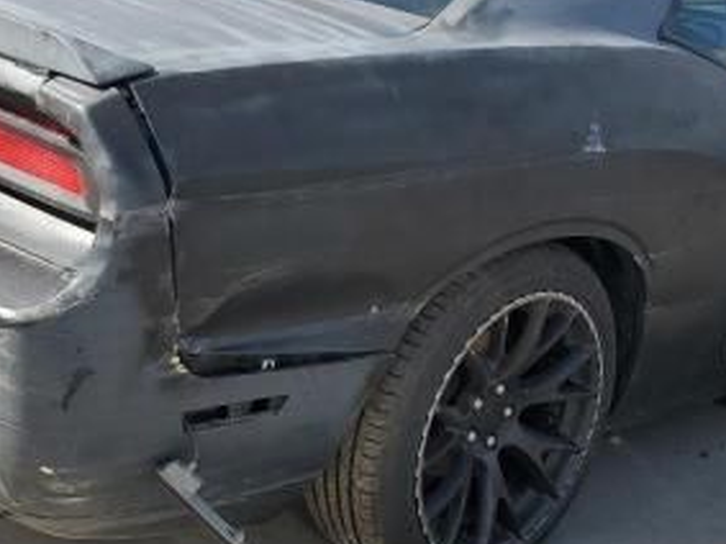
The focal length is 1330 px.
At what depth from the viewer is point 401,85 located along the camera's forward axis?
248 centimetres

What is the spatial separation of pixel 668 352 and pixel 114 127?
1788 mm

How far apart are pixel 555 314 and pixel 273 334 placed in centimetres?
87

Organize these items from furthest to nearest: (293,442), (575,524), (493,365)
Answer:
1. (575,524)
2. (493,365)
3. (293,442)

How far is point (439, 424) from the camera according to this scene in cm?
283

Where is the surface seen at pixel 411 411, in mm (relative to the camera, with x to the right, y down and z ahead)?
(96, 275, 2616)

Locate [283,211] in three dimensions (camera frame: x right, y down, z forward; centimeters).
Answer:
(-14, -10, 225)

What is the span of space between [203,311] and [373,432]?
56 centimetres

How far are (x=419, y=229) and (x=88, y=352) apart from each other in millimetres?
714

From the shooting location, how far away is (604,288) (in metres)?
3.10

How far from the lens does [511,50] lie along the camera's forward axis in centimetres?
273

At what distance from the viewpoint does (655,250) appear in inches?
123

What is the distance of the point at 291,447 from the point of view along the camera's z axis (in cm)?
241

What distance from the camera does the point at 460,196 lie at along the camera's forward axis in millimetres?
2548

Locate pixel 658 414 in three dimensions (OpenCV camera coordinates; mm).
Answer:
(774, 373, 3496)

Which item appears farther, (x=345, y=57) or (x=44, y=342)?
(x=345, y=57)

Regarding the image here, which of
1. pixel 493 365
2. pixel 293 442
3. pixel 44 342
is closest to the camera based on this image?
pixel 44 342

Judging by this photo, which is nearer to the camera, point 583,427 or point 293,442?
point 293,442

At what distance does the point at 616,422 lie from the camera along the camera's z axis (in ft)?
11.0

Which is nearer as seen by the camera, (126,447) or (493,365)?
(126,447)

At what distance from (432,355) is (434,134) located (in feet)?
1.43

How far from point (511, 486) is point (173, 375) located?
1.21 metres

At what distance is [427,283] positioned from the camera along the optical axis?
8.35ft
